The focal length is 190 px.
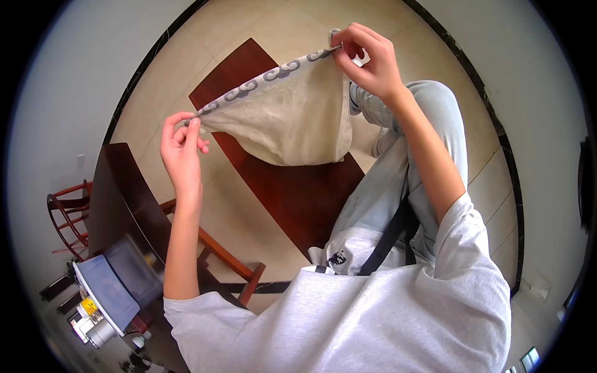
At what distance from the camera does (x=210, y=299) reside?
0.966 feet

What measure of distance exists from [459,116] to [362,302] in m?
0.368

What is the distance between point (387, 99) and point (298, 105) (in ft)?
0.506

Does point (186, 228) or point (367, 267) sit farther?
point (367, 267)

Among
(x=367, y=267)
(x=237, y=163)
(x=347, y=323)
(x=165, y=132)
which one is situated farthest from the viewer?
(x=237, y=163)

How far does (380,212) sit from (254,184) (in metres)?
0.356

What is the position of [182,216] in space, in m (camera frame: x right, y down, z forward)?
(-0.177, 0.046, 0.247)

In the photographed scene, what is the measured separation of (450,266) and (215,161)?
1.174 metres

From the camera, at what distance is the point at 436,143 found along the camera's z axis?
241mm

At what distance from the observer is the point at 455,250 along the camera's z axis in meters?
0.203

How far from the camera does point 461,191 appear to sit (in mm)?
238

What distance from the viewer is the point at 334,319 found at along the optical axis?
0.245m

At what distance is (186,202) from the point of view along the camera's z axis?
0.248m

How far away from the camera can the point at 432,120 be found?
0.268 metres

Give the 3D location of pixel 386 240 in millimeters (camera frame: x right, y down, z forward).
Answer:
(168, 108, 338)

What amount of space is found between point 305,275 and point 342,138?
1.042 feet

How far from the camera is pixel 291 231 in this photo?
22.18 inches

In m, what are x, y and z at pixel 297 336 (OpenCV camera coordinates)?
(-0.005, 0.212, 0.207)

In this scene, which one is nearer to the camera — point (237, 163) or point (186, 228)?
point (186, 228)

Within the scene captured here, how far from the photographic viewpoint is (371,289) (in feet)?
0.808

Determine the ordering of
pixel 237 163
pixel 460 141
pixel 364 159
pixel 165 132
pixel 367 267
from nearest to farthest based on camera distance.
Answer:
pixel 165 132, pixel 460 141, pixel 367 267, pixel 237 163, pixel 364 159

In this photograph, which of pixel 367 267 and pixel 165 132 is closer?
pixel 165 132

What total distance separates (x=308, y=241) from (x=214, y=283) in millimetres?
297
